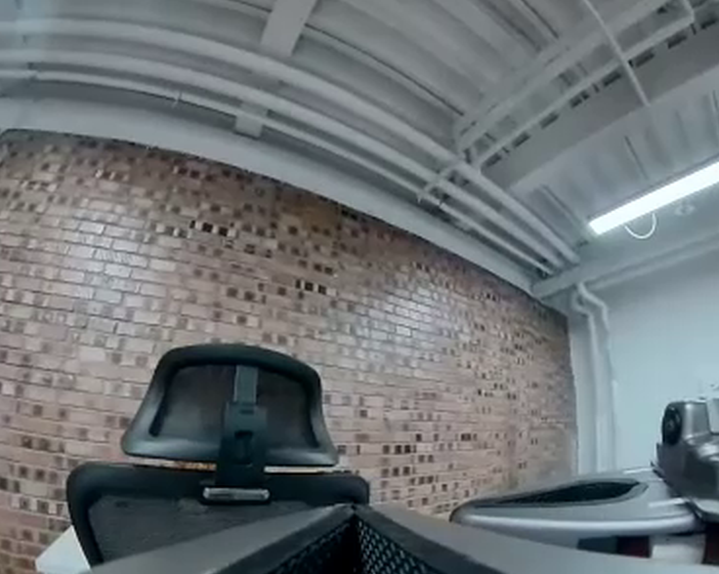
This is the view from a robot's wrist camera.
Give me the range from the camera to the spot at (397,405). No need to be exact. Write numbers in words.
one hundred fifty-one centimetres

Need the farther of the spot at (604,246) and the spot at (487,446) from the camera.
the spot at (604,246)

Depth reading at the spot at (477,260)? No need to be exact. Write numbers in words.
two hundred forty-two centimetres

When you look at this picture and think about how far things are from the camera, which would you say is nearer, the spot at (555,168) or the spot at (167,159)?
the spot at (167,159)

